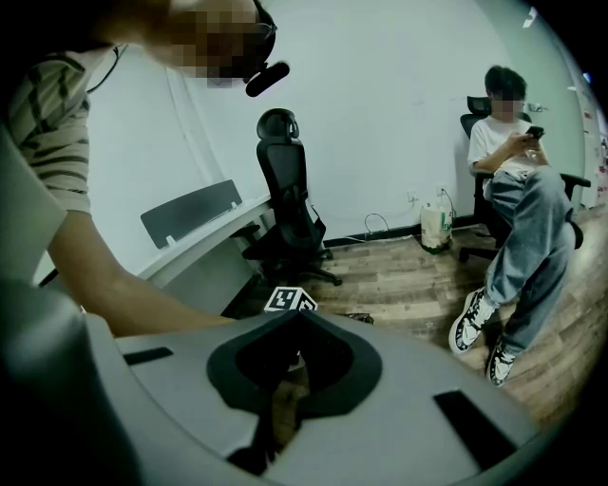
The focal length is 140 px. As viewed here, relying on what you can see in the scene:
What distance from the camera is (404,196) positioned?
1012 millimetres

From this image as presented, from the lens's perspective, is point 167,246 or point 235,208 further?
point 235,208

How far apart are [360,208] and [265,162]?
0.916 meters

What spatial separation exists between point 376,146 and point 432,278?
3.304ft

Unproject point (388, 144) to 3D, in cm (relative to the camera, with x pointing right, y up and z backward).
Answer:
(64.7, 72.7, -85.7)

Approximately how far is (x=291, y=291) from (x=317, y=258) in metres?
1.092

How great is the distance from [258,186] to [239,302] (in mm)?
1106

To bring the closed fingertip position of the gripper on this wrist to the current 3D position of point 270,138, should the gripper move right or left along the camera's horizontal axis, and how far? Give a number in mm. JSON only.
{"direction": "left", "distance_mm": 134}

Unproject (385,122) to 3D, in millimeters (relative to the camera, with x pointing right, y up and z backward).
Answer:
(610, 868, -779)

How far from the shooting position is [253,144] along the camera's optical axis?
1.112 metres

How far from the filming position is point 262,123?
56.8 cm

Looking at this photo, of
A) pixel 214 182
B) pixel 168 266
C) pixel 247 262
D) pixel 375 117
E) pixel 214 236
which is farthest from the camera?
pixel 247 262

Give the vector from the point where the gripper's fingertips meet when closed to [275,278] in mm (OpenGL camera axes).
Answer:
(-237, -300, -1235)

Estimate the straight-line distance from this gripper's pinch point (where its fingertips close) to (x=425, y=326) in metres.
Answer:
0.834

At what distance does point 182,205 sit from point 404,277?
1559 mm

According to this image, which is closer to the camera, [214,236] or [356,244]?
[214,236]

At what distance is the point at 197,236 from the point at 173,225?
1.971ft

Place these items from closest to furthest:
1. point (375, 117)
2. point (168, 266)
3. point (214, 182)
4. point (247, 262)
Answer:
point (168, 266), point (375, 117), point (214, 182), point (247, 262)

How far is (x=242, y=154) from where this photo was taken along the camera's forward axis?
117.6 centimetres

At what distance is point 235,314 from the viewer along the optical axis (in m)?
1.110

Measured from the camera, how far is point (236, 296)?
3.853 ft

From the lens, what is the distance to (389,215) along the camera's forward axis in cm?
113.9

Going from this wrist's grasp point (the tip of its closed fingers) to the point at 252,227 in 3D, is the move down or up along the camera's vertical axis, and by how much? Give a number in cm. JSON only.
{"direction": "up", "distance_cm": 13.6}

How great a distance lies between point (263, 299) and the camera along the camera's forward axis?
117.6 cm

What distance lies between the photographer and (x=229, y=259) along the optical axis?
46.89 inches

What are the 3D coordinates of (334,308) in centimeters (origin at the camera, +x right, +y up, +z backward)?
(21.4, -43.1, -85.8)

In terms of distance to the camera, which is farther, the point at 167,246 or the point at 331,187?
the point at 331,187
